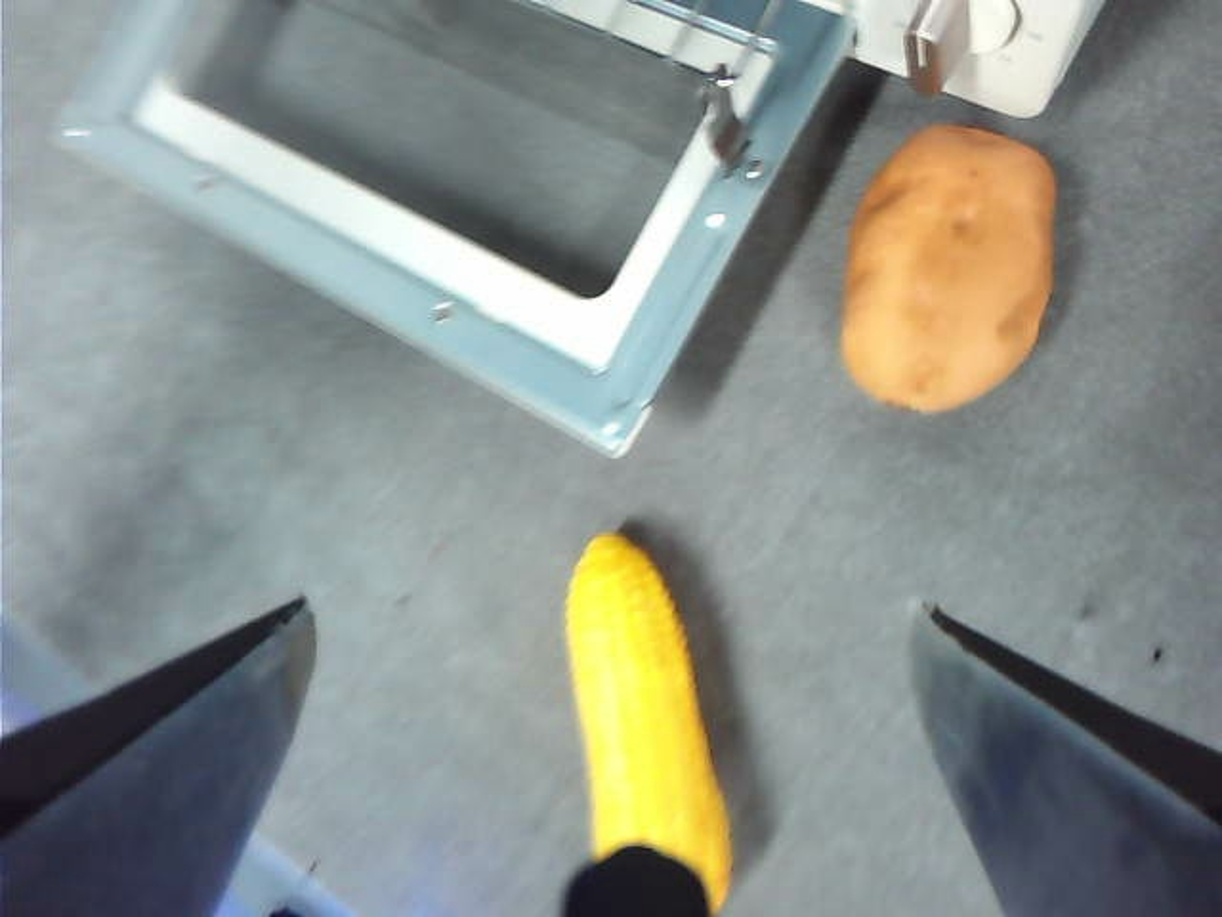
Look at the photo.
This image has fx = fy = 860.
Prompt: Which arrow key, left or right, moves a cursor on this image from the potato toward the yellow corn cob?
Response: left

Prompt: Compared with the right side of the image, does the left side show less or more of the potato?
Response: less

